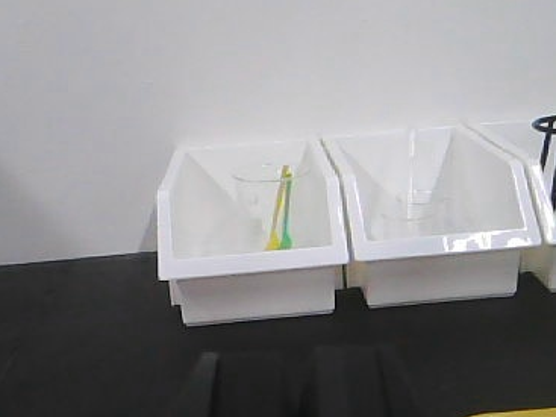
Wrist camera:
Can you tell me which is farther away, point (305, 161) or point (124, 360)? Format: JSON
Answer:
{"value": "point (305, 161)"}
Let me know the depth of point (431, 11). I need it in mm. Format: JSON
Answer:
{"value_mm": 771}
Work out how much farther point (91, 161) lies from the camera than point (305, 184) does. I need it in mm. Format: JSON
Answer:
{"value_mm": 112}
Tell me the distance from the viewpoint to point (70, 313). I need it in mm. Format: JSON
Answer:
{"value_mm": 678}
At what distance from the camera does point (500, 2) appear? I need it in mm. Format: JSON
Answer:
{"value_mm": 773}
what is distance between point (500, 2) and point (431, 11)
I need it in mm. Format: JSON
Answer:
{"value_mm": 73}
